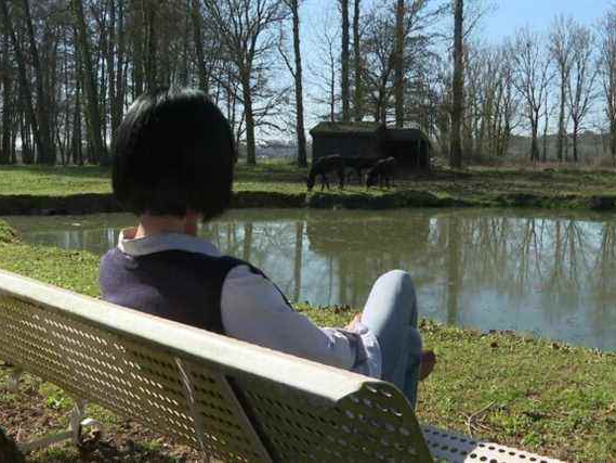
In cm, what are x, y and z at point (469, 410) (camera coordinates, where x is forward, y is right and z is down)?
(353, 83, 91)

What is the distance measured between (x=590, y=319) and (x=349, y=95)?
2723 centimetres

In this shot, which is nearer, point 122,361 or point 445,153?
point 122,361

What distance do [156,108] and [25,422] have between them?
197 centimetres

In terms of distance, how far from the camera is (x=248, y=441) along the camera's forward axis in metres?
1.64

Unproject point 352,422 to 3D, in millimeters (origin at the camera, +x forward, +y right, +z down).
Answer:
(1279, 82, 352)

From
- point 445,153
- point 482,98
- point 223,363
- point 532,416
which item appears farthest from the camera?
point 482,98

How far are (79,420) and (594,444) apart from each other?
2.22 meters

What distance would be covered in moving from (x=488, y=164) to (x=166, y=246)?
38.1 m

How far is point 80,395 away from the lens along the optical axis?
252 centimetres

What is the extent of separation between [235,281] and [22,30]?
130ft

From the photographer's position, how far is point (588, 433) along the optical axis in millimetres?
3217

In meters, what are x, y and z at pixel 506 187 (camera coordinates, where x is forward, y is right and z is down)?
(21.22, 6.10, -1.37)

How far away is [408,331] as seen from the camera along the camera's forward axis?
2104 millimetres

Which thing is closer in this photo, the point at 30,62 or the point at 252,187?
the point at 252,187

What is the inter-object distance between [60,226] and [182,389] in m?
14.0

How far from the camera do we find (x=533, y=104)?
53505 mm

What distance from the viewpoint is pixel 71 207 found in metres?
16.9

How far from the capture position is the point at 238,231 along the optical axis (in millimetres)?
14513

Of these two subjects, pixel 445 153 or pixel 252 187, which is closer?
pixel 252 187

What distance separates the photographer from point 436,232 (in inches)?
561

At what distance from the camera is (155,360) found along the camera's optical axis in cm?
174

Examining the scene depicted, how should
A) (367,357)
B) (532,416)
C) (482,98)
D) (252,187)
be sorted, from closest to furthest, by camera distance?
(367,357), (532,416), (252,187), (482,98)
